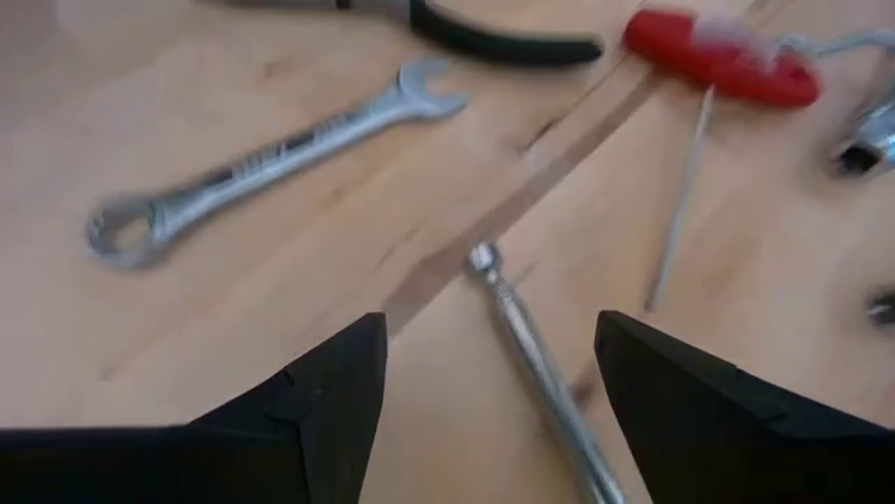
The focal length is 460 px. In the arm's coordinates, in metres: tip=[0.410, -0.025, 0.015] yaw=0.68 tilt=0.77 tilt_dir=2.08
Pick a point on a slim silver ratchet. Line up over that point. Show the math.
Slim silver ratchet: at (539, 356)
Going straight down, the gripper lands at: (473, 354)
Gap right in the image ≈ 0.017 m
Gap up in the image ≈ -0.002 m
Image right, in the arm's axes = (cos(yaw), sin(yaw)) = (cos(0.68), sin(0.68)) = (0.778, 0.629)
Image up, in the arm's axes = (-sin(yaw), cos(yaw)) = (-0.629, 0.778)
Move = gap right × image right + gap up × image up = 0.017 × (0.778, 0.629) + (-0.002) × (-0.629, 0.778) = (0.014, 0.009) m
New position = tip + move = (0.410, -0.025) + (0.014, 0.009) = (0.424, -0.016) m
Distance to move = √(0.014² + 0.009²) = 0.017 m
Lined up already (within 0.02 m)? 0.017 < 0.02, so yes
